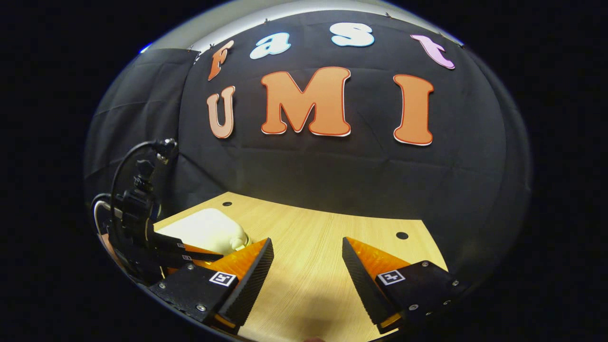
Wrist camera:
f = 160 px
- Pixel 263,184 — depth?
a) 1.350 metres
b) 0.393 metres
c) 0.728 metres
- c
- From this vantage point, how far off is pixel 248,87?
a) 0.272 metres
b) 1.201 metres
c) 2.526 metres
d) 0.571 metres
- d
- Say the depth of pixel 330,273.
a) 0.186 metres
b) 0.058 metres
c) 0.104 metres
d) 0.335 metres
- d
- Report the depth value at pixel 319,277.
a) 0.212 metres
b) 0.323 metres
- b
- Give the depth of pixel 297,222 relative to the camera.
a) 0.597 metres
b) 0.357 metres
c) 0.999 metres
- a
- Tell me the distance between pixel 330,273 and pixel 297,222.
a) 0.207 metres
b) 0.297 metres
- b
